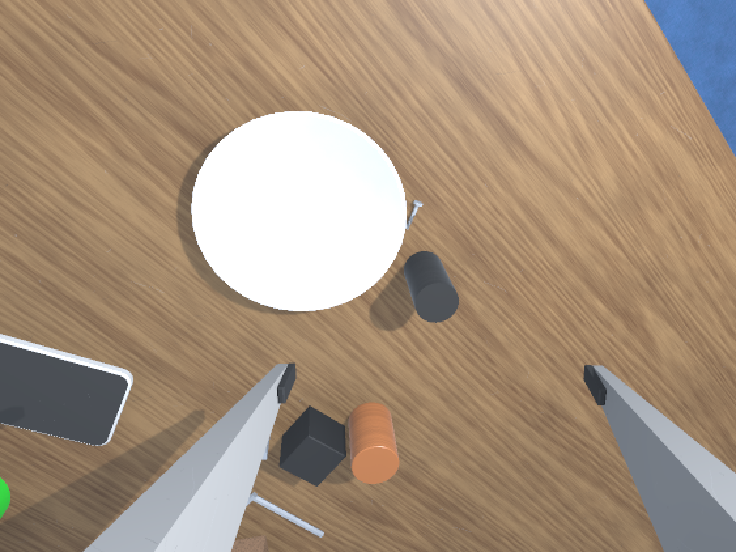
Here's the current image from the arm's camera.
<question>What is the forward (approach-axis) distance from the jaw tips to the phone at (60, 393), in inches? A rough figure will do. Write numbers in words.</question>
<answer>Nine inches</answer>
<question>How far forward of the tool tip is the cube at (313, 446), along the tool axis, in inches? A rough figure will do. Write numbers in words.</question>
<answer>Nine inches</answer>
<question>How far is the cube at (313, 446) laterally from where the fingertips are, in inches? A rough figure will do. Write numbers in words.</question>
<answer>Left four inches</answer>
<question>in gripper frame, up/down to the phone at (60, 393), in inches? A rough figure will do. Write numbers in words.</question>
<answer>Down six inches</answer>
<question>After going 4 inches forward, am I still short of the point at (625, 52)? Return a boolean.</question>
<answer>True</answer>
<question>to point at the cylinder at (373, 444) how must the gripper move in left right and up down
(in inches) A rough figure will do. Write numbers in words.</question>
<answer>Left two inches, down seven inches</answer>
<question>Please check if the fingers are aligned to the cylinder at (430, 287) within 0.9 inches. Return a boolean.</question>
<answer>False</answer>
